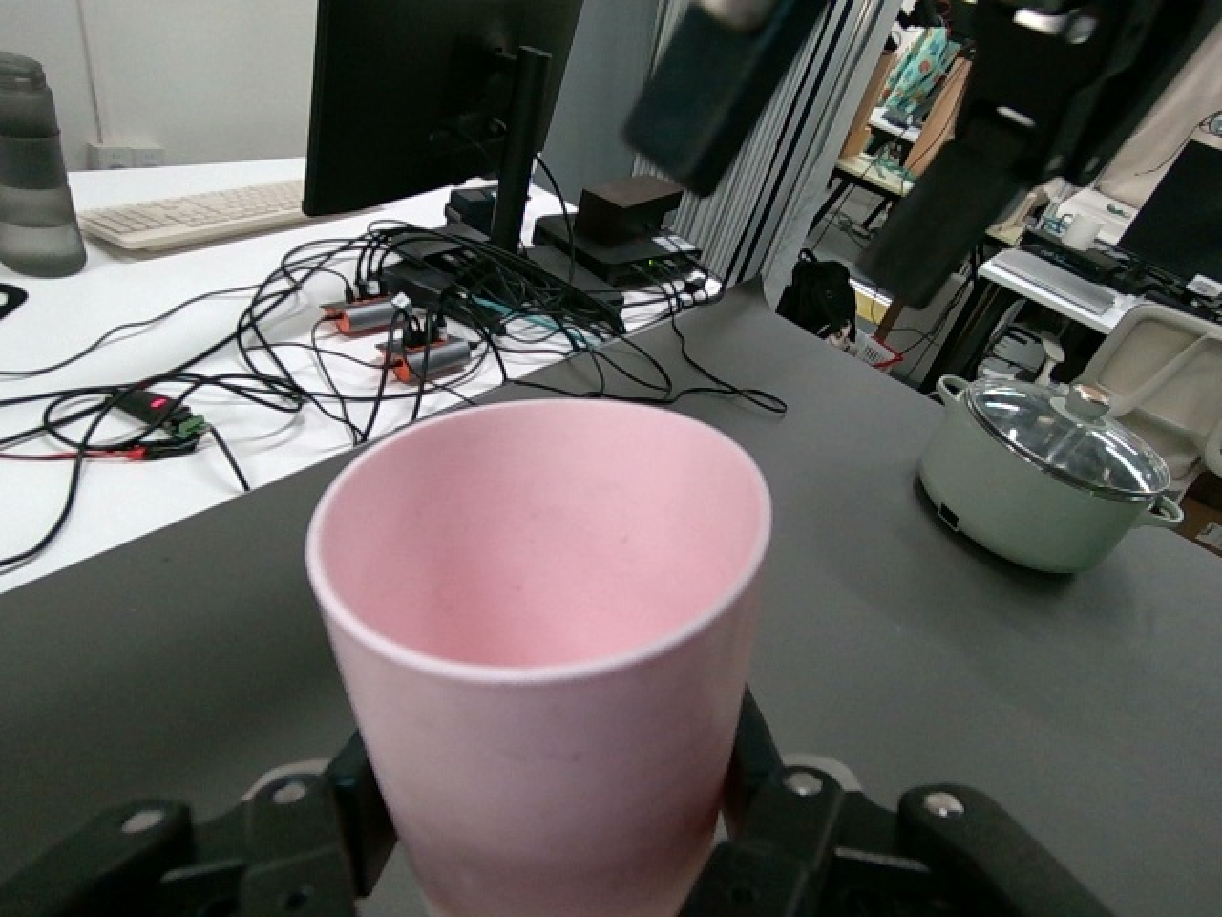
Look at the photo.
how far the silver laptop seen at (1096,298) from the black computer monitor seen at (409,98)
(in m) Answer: 1.977 metres
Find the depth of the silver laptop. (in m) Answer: 2.028 metres
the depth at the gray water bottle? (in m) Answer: 0.798 metres
